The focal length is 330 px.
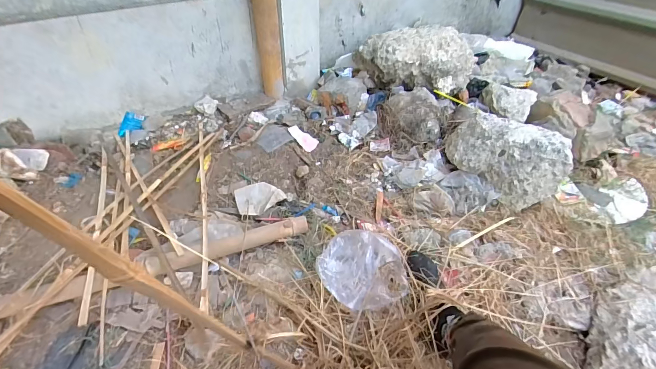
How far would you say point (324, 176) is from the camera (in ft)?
3.63

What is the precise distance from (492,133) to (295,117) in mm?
721

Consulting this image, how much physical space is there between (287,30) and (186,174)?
669 millimetres

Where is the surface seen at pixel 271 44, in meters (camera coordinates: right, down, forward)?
(-0.216, -0.537, 1.264)

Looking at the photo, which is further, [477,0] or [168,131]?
[477,0]

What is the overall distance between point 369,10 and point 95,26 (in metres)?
1.04

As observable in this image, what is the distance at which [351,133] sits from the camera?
1.27 meters

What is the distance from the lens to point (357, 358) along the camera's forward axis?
688 mm

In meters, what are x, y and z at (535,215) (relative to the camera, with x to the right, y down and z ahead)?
(0.638, 0.094, 1.008)

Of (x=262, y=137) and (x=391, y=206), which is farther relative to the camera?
(x=262, y=137)

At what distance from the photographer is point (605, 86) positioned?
1.47m

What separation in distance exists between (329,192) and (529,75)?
3.494 feet

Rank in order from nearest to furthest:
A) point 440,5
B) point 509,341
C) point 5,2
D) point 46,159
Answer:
point 509,341, point 5,2, point 46,159, point 440,5

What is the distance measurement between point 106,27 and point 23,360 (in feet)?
3.10

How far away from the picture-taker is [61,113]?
1150 mm

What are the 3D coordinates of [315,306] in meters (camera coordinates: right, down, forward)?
(-0.028, 0.272, 0.735)

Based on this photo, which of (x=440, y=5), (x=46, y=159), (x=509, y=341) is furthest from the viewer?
(x=440, y=5)

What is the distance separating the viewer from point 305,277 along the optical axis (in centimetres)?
81.0

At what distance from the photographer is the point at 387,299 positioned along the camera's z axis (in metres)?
0.73

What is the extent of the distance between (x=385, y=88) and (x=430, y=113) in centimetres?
26.4

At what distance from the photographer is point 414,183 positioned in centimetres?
108.4

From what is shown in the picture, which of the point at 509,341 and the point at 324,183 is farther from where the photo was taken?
the point at 324,183

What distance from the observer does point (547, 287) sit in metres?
0.82
